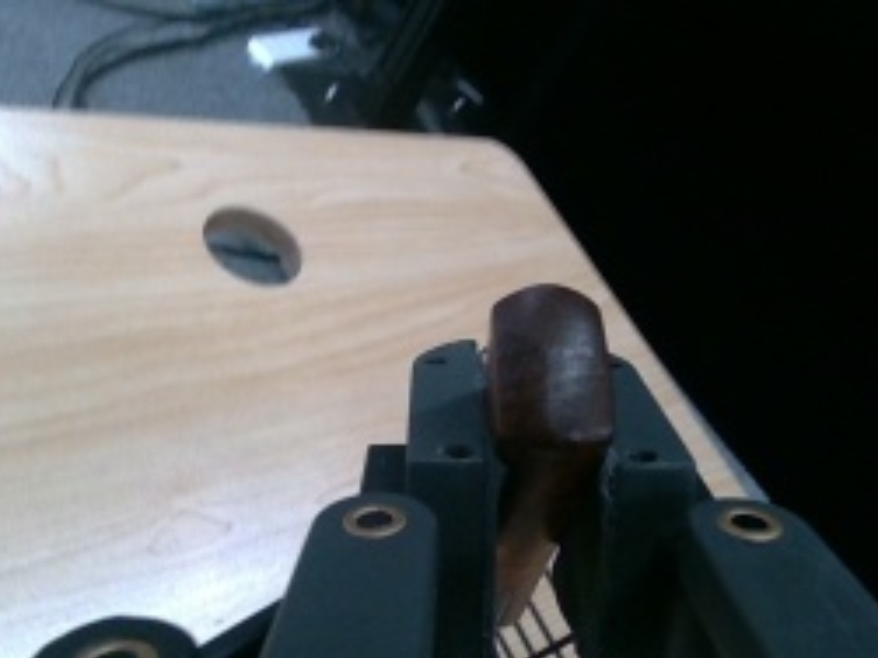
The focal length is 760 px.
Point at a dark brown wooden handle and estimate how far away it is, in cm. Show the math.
Position in the image: (547, 372)
Edges: (501, 455), (602, 451)
Size in pixels = √((602 - 501)² + (455 - 451)²) = 101 px
Physical size ≈ 1.1 cm
Distance = focal length · physical size / size in pixels = 760 · 1.1 / 101 = 8.3 cm
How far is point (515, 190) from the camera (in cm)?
53.9
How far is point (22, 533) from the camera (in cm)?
24.9
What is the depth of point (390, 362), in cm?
38.0
